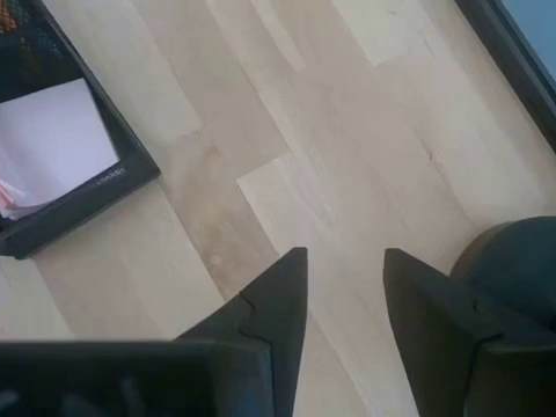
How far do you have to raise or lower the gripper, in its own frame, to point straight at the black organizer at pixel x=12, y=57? up: 62 mm
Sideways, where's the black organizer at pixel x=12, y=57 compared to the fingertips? left: 202 mm
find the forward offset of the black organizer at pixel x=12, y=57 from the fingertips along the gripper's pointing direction about 159 mm
